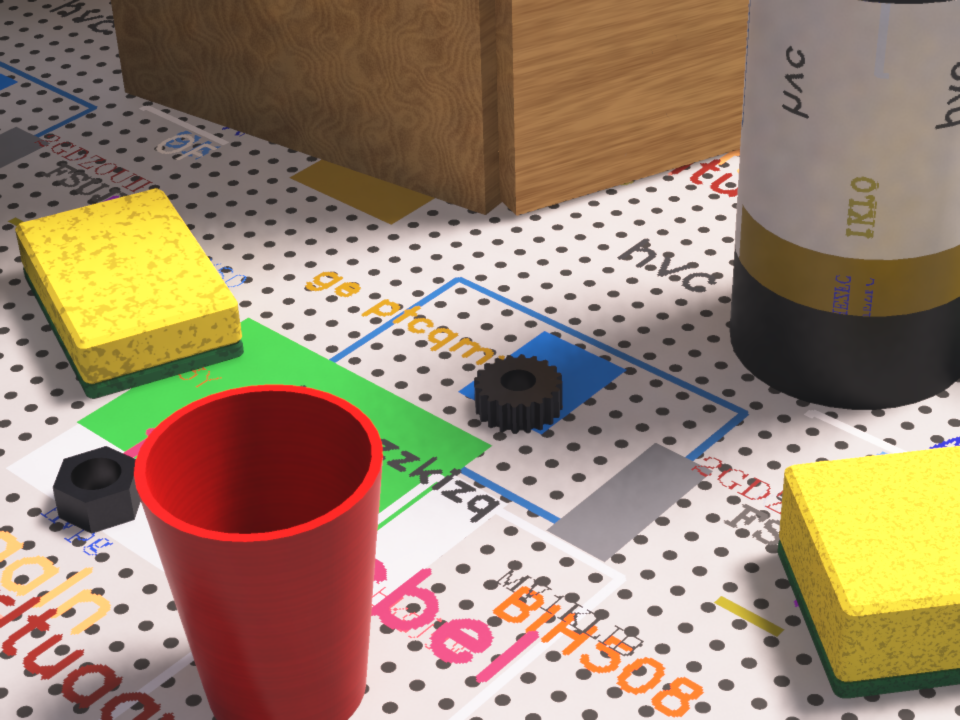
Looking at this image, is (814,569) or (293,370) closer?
(814,569)

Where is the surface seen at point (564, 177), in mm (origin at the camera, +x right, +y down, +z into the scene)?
(34, -74, 775)

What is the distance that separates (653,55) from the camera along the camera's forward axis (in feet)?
2.50

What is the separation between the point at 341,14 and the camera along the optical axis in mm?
769

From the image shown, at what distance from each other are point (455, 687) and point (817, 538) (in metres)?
0.12

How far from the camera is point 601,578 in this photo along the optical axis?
60.3 centimetres

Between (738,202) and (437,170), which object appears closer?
(738,202)

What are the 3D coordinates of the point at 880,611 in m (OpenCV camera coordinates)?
(0.113, 0.071, 0.539)

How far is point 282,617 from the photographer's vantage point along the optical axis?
0.51 metres

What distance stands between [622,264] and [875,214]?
14.6cm

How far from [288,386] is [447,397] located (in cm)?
14.4

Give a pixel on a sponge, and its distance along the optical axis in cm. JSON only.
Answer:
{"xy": [129, 292], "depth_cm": 69.7}

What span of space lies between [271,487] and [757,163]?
203 millimetres

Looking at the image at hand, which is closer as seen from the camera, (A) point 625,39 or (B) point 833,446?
(B) point 833,446

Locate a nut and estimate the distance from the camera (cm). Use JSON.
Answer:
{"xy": [97, 489], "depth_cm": 62.5}

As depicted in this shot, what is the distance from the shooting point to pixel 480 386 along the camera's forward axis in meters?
0.67

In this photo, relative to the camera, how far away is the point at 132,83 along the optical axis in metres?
0.87

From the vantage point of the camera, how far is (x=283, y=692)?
0.53 m

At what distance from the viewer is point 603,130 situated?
772 mm
